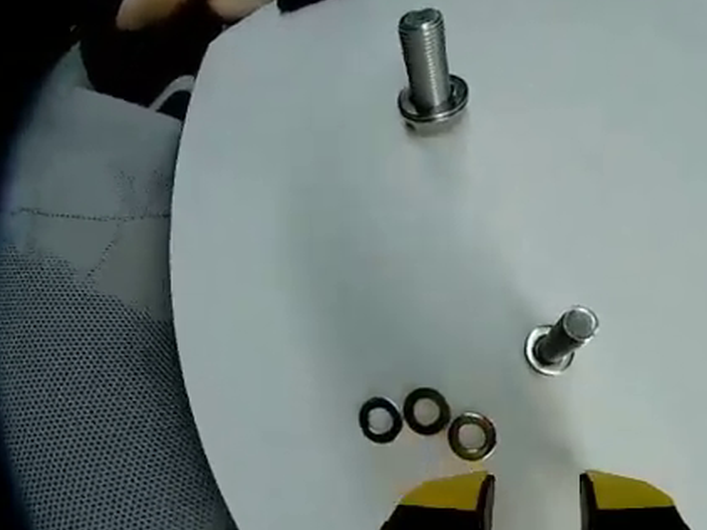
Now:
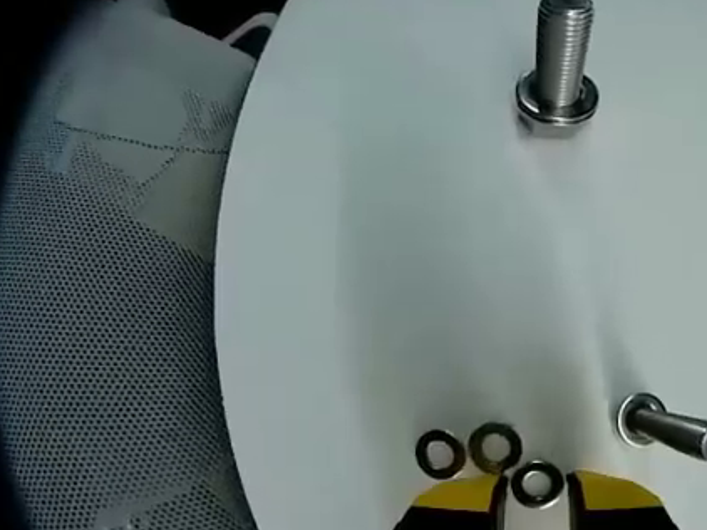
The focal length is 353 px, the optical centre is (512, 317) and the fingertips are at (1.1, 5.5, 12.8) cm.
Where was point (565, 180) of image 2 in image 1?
[455, 166]
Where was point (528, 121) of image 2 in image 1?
[412, 124]
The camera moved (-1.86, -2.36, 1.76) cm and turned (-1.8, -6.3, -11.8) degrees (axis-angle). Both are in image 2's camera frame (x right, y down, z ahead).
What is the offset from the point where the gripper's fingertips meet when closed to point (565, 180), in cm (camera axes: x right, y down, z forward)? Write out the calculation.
In image 1: (455, 166)
Lens distortion: too large to triangulate
Estimated depth ≈ 14.5 cm
Right of the camera ≈ 2.3 cm
Down from the camera ≈ -6.0 cm
From the fingertips = (right, down, depth) − fingertips = (2.3, -6.0, 14.5) − (1.1, 5.5, 12.8) = (1.2, -11.5, 1.7) cm
Would the fingertips close on that exact spot? no
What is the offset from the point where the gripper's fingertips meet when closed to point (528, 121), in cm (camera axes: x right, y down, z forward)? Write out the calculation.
In image 1: (412, 124)
Lens distortion: too large to triangulate
Estimated depth ≈ 13.9 cm
Right of the camera ≈ 0.7 cm
Down from the camera ≈ -8.6 cm
From the fingertips = (right, down, depth) − fingertips = (0.7, -8.6, 13.9) − (1.1, 5.5, 12.8) = (-0.4, -14.1, 1.1) cm
Would the fingertips close on that exact spot? no
